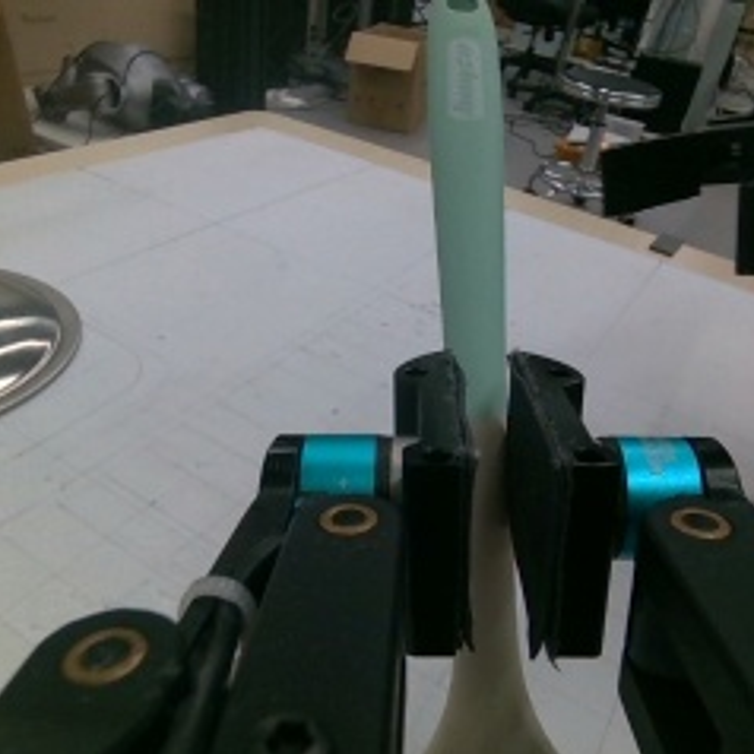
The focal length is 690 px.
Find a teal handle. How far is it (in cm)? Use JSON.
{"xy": [464, 45], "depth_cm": 13.0}
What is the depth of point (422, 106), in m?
2.93
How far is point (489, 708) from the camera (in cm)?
9.9
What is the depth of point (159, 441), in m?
0.27
